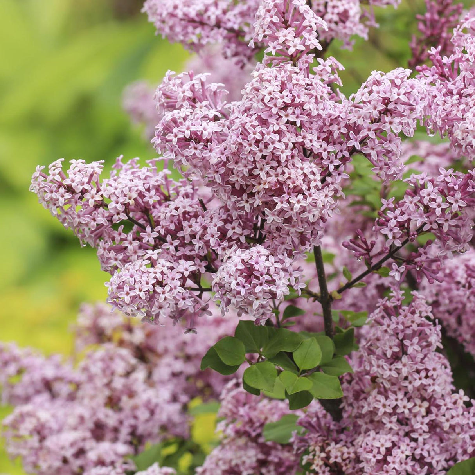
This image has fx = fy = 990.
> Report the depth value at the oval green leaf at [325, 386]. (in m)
0.696 meters
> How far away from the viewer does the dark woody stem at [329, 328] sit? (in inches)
30.1 inches
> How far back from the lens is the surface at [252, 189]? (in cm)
66.5 centimeters
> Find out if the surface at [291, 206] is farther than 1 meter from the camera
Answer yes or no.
no
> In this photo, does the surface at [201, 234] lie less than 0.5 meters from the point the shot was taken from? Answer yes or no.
no
